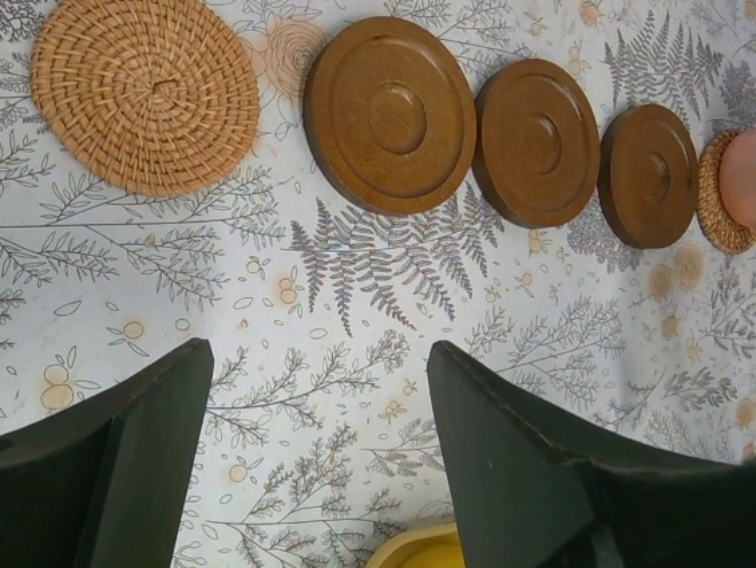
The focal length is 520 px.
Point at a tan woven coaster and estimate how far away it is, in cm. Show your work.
Position in the image: (145, 82)
Endpoints: (76, 157), (216, 16)
Apparent size = sqrt((216 - 76)**2 + (157 - 16)**2) = 199 px
True size ~ 9.5 cm
Distance = focal length * true size / apparent size = 520 * 9.5 / 199 = 24.8 cm
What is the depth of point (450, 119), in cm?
30.6
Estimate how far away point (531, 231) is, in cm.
34.9
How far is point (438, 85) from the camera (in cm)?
30.1
